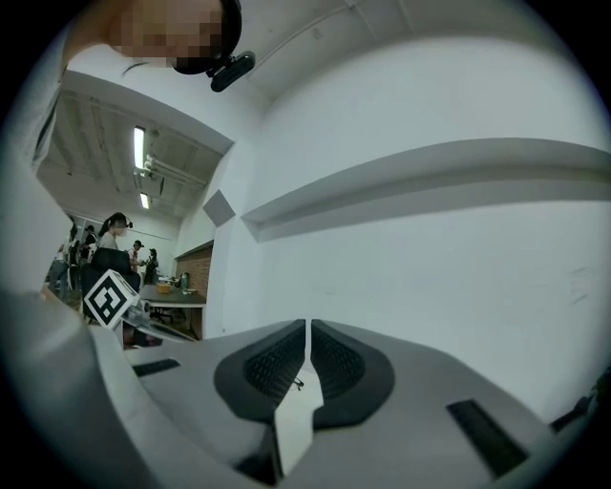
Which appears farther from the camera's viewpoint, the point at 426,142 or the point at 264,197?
the point at 264,197

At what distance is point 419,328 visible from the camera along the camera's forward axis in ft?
1.194

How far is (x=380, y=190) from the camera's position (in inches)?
21.55

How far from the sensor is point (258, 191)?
0.839m

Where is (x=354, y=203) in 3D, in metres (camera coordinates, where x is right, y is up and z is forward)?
(0.211, 0.189, 0.611)

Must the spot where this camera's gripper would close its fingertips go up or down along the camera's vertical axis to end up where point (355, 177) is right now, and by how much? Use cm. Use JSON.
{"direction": "up", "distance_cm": 32.1}

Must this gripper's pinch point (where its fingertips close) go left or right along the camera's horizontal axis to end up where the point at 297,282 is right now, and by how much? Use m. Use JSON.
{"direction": "left", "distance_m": 0.043}

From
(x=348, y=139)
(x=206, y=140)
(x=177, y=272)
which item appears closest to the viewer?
(x=348, y=139)

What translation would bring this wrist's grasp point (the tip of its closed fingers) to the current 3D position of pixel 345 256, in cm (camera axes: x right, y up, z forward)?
(16.6, 1.0, 48.6)

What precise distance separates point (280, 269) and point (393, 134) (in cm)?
81.9

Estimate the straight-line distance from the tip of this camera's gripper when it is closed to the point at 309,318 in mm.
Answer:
590

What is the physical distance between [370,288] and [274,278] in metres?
0.542

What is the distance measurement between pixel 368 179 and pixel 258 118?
4.902 ft

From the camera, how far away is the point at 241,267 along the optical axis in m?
0.891

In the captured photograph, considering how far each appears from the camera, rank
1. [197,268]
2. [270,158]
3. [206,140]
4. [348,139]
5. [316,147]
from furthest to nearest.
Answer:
[197,268], [206,140], [270,158], [316,147], [348,139]

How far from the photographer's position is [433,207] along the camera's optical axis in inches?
16.15

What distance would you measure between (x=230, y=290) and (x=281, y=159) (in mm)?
862

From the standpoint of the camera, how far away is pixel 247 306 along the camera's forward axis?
0.881 metres

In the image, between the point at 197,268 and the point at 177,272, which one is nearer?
the point at 197,268

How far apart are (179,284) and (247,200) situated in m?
2.251

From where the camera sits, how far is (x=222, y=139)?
95.9 cm

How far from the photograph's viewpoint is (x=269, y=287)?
833mm

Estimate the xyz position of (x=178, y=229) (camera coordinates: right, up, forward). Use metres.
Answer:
(-5.376, 0.691, 4.788)

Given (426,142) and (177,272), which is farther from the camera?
(177,272)

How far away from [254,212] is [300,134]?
0.553 metres

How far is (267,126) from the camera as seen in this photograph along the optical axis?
1107mm

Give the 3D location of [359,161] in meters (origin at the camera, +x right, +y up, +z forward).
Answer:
(0.183, 0.297, 0.448)
